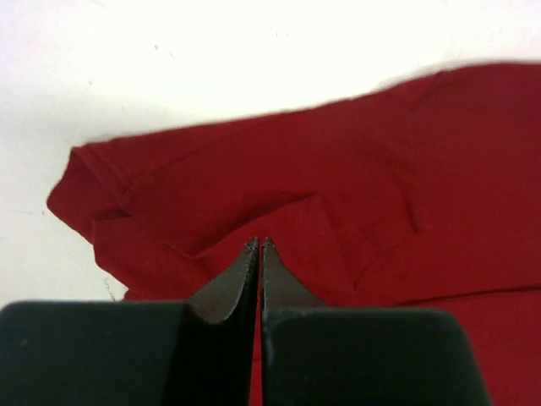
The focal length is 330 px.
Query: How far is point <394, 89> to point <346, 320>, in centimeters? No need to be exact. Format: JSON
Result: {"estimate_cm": 24}
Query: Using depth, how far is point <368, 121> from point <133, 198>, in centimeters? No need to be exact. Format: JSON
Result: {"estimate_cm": 19}
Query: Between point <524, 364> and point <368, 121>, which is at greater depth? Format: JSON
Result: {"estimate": "point <524, 364>"}
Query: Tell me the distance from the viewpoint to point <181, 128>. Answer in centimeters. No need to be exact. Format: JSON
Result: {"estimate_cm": 25}
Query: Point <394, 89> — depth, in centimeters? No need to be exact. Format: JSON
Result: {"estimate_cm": 24}
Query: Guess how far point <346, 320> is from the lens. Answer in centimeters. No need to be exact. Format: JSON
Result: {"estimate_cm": 4}
